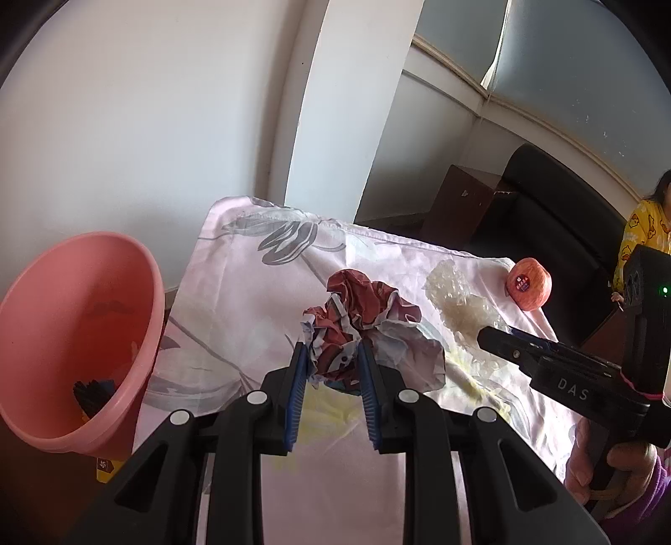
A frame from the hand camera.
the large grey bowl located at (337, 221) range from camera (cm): No large grey bowl in this image
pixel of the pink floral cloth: (260, 293)
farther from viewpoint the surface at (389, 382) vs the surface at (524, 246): surface at (524, 246)
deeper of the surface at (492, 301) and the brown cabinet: brown cabinet
